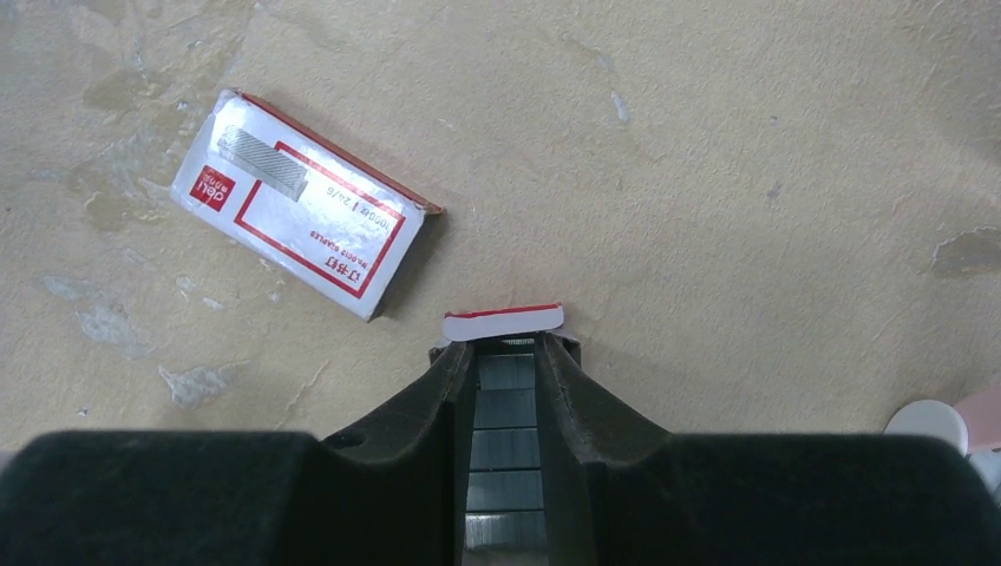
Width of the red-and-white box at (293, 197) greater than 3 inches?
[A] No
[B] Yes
A

